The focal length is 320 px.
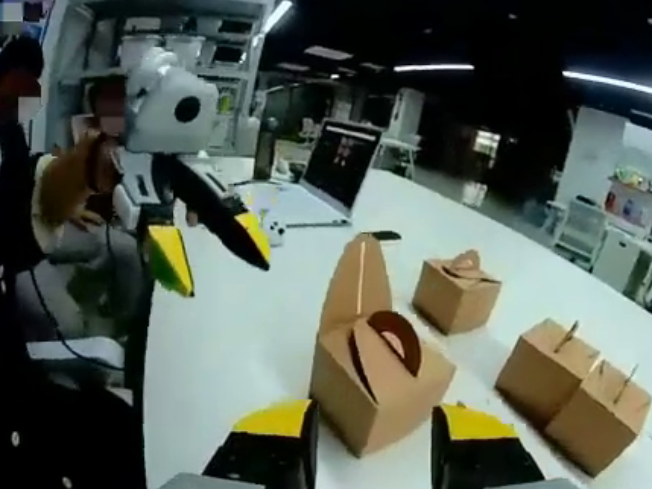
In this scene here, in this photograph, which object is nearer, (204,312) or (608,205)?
(204,312)

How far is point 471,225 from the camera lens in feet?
3.49

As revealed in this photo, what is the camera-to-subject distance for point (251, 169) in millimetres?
1371

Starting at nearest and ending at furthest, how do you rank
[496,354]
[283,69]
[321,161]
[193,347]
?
[193,347] < [496,354] < [321,161] < [283,69]

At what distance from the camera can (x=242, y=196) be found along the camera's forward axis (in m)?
0.92

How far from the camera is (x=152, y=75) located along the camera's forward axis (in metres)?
0.19

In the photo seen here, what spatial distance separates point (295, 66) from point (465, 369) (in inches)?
262.34

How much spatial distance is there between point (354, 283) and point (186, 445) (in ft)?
0.74

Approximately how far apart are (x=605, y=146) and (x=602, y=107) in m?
0.66

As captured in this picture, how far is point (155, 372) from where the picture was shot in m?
0.30

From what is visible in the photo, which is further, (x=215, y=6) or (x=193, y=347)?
(x=215, y=6)

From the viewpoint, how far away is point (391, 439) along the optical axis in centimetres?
25.5

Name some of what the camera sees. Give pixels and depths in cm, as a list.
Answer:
- boxes (385, 374): 24.1 cm

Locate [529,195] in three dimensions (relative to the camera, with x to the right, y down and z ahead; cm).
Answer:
(326.9, -84.4, 440.9)

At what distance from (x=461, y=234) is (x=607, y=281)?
2538mm

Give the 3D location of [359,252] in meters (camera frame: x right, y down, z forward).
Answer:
(0.030, 0.008, 0.292)

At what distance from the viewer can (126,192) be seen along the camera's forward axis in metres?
0.19

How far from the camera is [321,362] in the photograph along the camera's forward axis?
280 millimetres
